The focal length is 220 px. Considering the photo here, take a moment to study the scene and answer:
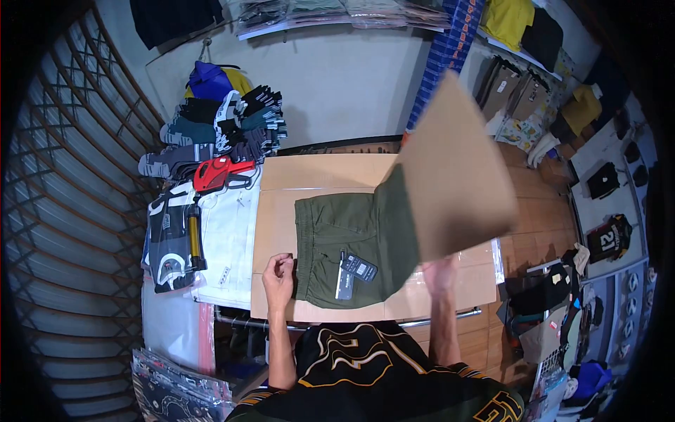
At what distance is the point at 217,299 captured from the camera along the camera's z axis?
539 millimetres

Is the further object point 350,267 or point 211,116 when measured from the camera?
point 211,116

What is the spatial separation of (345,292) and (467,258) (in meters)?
0.38

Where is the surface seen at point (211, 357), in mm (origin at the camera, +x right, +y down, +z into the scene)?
(-423, 487, 540)

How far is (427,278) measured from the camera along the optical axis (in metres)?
0.43

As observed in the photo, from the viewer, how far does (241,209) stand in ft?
2.10

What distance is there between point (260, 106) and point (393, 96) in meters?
1.14

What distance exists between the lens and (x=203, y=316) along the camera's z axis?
0.58m

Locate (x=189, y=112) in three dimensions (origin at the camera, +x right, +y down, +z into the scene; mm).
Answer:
(-664, -478, 745)

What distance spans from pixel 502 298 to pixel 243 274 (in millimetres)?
1901

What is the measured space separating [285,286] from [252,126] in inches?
24.29

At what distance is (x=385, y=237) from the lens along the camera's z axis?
0.50m

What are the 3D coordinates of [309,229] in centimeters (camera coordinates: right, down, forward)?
(-6.4, 3.5, 57.8)

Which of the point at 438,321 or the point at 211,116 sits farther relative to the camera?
the point at 211,116

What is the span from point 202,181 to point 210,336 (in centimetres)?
53.2

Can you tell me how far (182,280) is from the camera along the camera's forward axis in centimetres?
54.1

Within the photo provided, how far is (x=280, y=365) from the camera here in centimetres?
39.4

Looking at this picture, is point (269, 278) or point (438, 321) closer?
point (438, 321)

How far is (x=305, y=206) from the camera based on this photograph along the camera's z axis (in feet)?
1.94

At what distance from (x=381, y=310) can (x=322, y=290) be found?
168 mm

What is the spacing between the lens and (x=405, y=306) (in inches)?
20.25

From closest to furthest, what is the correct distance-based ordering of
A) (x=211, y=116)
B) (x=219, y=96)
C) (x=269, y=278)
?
(x=269, y=278)
(x=211, y=116)
(x=219, y=96)

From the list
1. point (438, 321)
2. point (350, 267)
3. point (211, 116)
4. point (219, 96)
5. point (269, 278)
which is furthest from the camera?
point (219, 96)
